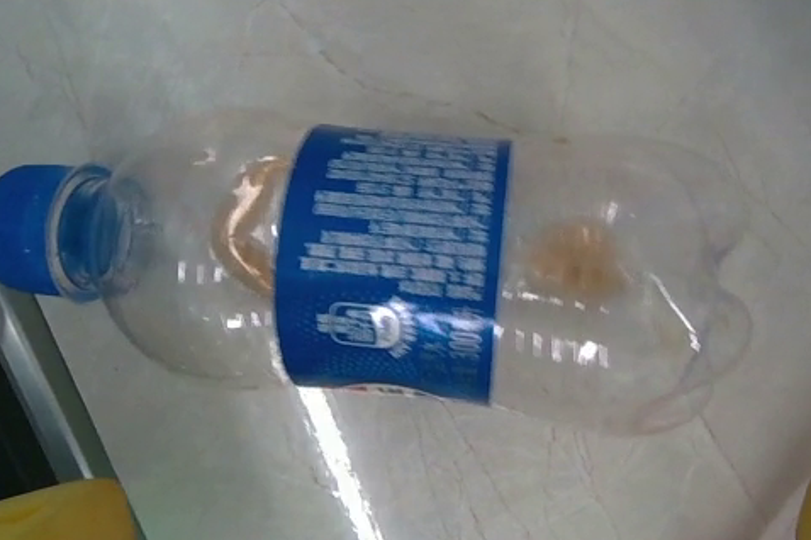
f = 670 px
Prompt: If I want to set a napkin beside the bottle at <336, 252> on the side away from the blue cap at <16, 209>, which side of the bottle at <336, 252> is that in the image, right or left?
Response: right

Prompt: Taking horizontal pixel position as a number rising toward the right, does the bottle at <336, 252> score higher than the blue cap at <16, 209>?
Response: yes

